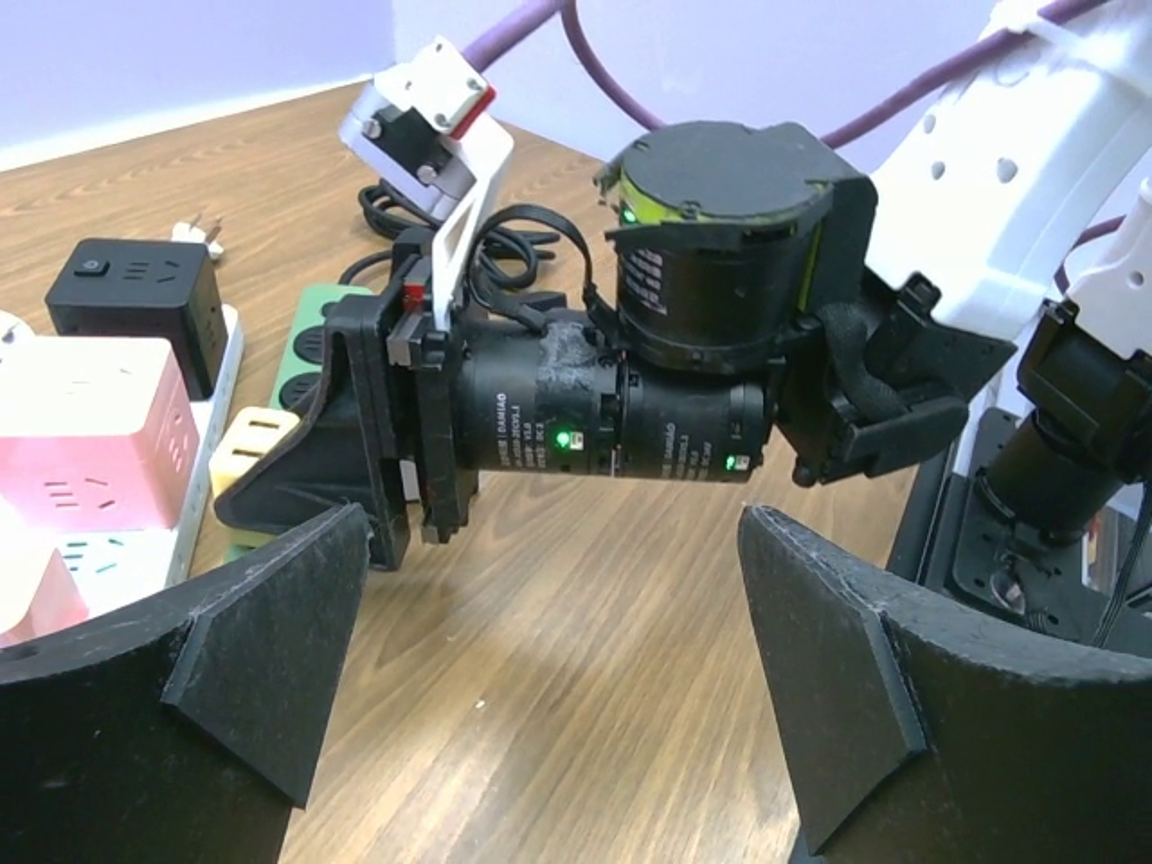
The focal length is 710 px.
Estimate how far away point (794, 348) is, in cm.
23.3
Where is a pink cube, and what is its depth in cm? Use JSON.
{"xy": [98, 427], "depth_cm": 26.3}
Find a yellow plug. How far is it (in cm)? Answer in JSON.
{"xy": [258, 431], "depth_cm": 28.5}
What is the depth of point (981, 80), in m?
0.214
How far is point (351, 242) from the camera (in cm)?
55.3
